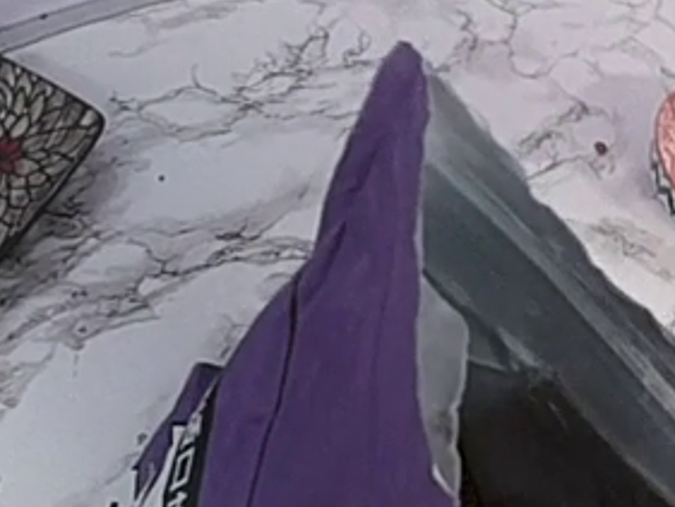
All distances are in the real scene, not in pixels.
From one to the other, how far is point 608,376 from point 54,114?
403 millimetres

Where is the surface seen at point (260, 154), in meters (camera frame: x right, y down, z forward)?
(-0.045, -0.058, 0.475)

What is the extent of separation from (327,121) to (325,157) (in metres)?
0.027

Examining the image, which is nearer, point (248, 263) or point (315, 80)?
point (248, 263)

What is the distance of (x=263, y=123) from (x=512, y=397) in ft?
1.243

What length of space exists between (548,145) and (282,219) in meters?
0.178

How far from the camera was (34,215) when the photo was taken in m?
0.414

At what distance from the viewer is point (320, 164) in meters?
0.476

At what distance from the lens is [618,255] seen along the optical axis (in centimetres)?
46.7

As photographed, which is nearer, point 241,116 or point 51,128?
point 51,128

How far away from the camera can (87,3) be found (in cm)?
52.9

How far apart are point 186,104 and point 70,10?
0.405 ft

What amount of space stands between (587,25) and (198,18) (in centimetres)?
27.7

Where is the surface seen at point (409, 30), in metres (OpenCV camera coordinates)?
(0.048, -0.152, 0.538)

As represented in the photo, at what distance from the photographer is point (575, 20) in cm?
56.4

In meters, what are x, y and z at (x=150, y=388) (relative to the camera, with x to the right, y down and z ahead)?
(-0.095, 0.067, 0.401)

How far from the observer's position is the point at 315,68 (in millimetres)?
512

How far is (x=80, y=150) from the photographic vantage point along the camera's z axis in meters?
0.437

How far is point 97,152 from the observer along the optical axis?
467 millimetres

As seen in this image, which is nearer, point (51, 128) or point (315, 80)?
point (51, 128)

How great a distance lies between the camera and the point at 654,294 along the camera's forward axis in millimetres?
456
